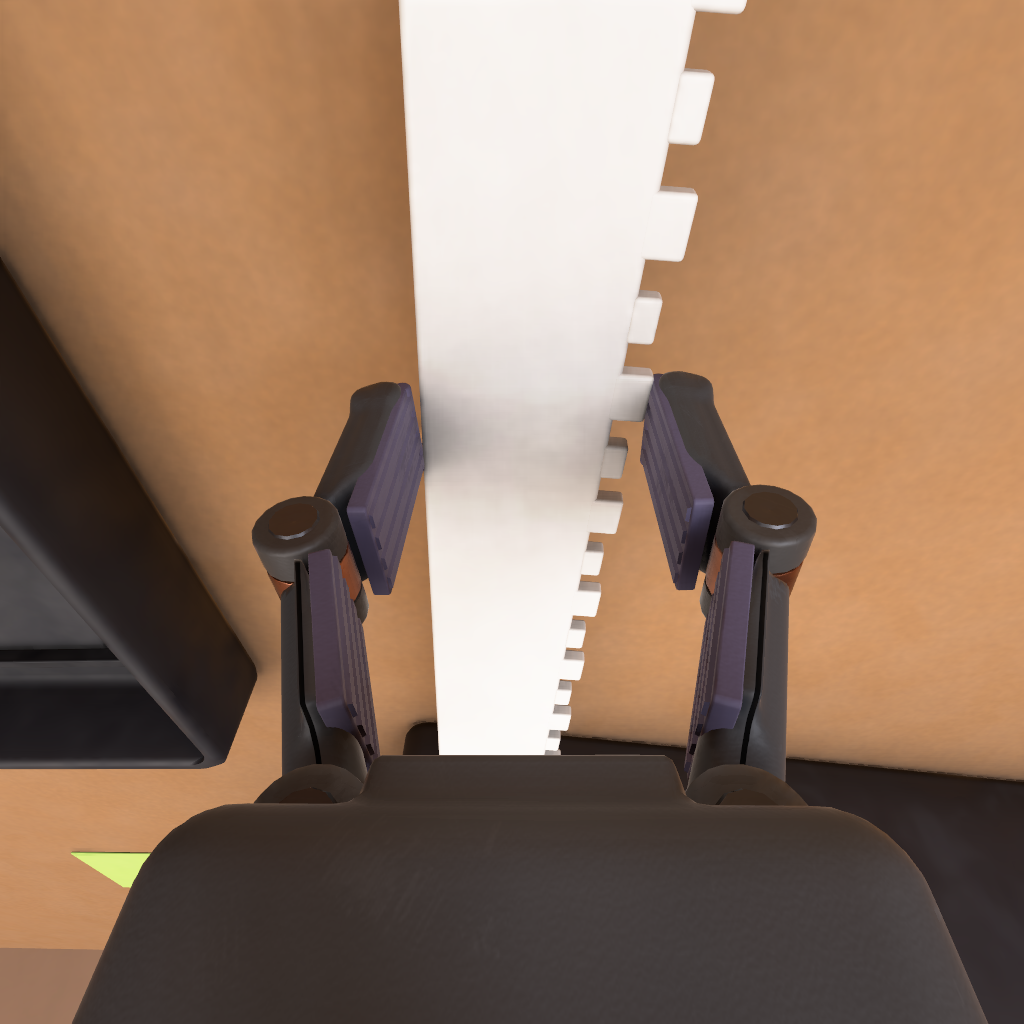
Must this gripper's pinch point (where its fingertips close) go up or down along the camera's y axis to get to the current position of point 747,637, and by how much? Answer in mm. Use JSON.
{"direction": "down", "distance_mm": 31}

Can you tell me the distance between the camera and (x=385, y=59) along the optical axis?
149 millimetres

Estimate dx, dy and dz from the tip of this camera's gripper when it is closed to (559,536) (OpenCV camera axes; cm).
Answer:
(0.9, 2.0, 2.9)

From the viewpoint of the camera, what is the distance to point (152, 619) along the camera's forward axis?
245mm

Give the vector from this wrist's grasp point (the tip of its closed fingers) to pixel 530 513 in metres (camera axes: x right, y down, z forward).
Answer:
(0.001, 0.014, 0.024)

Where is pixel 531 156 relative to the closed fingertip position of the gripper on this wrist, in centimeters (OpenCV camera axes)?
(-0.1, -4.8, -3.2)

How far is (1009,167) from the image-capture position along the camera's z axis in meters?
0.16

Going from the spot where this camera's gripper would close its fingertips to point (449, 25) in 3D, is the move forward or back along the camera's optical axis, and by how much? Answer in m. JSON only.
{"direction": "back", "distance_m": 0.044}

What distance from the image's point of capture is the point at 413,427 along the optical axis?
0.457 feet

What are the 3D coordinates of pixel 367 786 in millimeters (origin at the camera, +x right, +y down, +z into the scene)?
(-15, 28, 61)

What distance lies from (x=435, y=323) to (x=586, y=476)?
0.172 feet

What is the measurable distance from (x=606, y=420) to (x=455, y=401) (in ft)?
0.12

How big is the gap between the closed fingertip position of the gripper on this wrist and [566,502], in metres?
0.03

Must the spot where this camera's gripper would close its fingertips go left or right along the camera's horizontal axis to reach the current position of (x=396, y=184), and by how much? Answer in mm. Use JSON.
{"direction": "left", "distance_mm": 36}

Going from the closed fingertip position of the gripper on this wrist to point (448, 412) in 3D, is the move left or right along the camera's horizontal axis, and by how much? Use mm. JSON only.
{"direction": "left", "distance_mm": 19}

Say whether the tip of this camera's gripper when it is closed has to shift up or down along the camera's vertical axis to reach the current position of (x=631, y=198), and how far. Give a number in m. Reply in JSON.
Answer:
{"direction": "up", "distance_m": 0.042}

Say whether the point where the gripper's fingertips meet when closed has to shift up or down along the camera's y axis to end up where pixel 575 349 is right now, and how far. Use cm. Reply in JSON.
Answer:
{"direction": "up", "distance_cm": 2.1}

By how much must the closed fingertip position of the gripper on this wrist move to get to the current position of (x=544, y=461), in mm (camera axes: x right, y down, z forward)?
(4, 1, 12)

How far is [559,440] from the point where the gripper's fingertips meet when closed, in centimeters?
1.1

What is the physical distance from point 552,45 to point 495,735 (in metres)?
0.22
